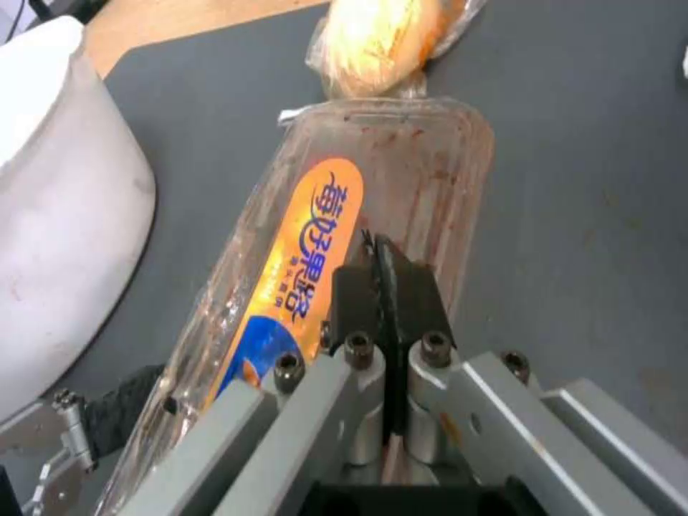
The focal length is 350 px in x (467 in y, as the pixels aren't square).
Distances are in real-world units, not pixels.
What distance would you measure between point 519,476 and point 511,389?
0.012 meters

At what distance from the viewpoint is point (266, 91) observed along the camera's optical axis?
0.290 meters

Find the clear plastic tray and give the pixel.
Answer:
(373, 208)

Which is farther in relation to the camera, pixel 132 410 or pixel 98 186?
pixel 98 186

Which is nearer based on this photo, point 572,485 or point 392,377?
point 572,485

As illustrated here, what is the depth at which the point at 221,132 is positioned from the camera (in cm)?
28.6

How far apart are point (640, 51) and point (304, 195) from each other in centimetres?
17.9

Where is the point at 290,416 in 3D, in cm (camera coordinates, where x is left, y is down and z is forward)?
(1.1, 2.4, 6.8)

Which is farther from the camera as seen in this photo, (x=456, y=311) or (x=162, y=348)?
(x=162, y=348)

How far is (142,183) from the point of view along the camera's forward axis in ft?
0.845

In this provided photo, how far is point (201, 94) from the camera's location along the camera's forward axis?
33.0 centimetres

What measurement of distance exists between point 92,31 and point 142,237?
52.3 cm

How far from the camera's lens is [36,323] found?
0.191 m

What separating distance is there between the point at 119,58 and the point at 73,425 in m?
0.451

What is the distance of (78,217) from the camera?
19.9 cm

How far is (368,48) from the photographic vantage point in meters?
0.201

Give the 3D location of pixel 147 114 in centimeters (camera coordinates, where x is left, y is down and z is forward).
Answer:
(20.1, -10.7, 35.3)

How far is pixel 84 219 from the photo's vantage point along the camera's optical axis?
0.662 feet
